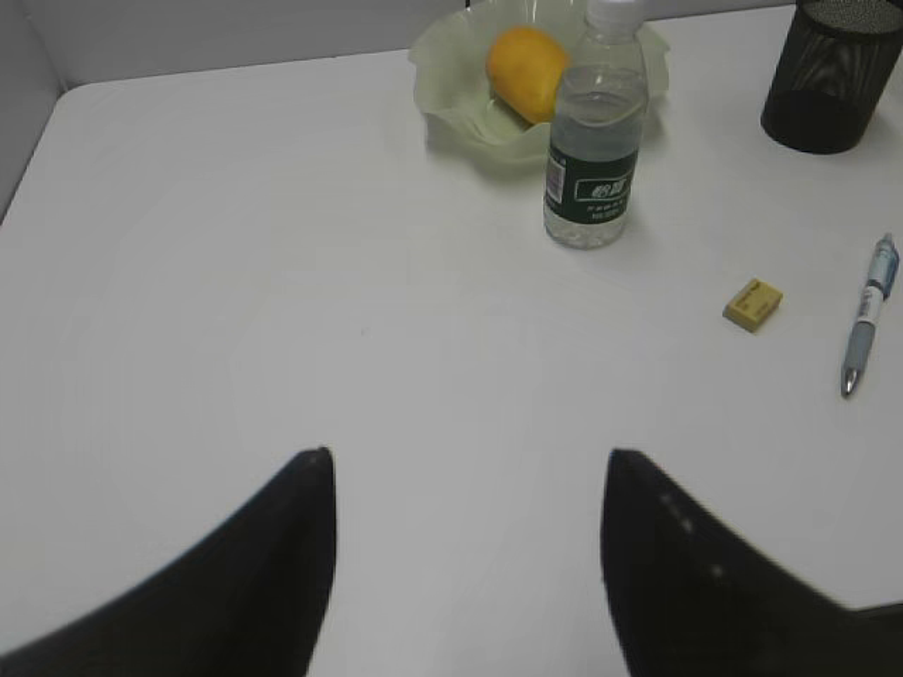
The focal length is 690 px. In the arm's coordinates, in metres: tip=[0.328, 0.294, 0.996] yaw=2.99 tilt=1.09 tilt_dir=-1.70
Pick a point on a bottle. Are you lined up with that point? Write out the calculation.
Bottle: pixel (596, 141)
Spot straight below the gripper: below the picture
Error right in the picture: about 0.078 m
Error up in the picture: about 0.311 m
Picture right, in the arm's axes = (cos(yaw), sin(yaw)) = (cos(2.99), sin(2.99)) = (-0.989, 0.151)
Picture up, in the arm's axes = (-sin(yaw), cos(yaw)) = (-0.151, -0.989)
Move = error right * picture right + error up * picture up = 0.078 * (-0.989, 0.151) + 0.311 * (-0.151, -0.989) = (-0.124, -0.296) m
Goal = tip + move = (0.328, 0.294) + (-0.124, -0.296) = (0.204, -0.002) m
Length of the move = sqrt((-0.124)^2 + (-0.296)^2) = 0.321 m
Lined up (within 0.02 m)? 0.321 >= 0.02, so no
